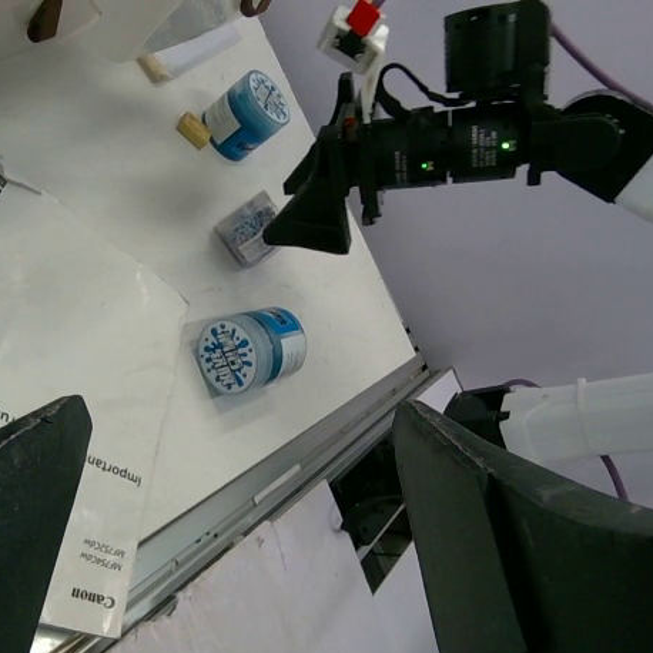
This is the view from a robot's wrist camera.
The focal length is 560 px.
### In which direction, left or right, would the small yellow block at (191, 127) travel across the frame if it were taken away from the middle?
Left

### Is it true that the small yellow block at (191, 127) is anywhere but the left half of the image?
No

